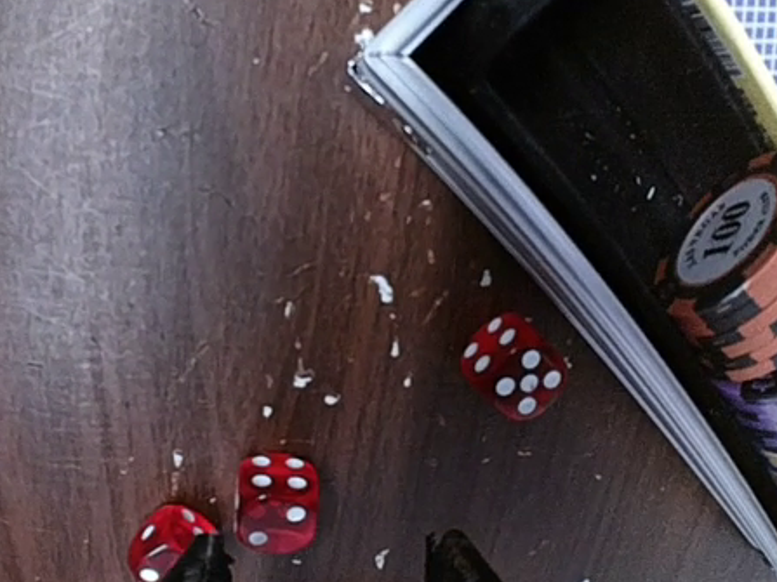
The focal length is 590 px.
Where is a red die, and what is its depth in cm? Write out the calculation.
Location: (511, 365)
Edges: (485, 396), (543, 338)
Apparent span = sqrt((543 - 485)^2 + (396 - 338)^2) = 82 px
Physical span ≈ 1.5 cm
Depth = focal length * physical span / apparent span = 590 * 1.5 / 82 = 10.8 cm
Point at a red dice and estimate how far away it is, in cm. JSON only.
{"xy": [167, 534], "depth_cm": 11.0}
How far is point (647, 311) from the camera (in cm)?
9.1
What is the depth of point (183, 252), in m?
0.11
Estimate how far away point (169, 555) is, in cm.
10.6
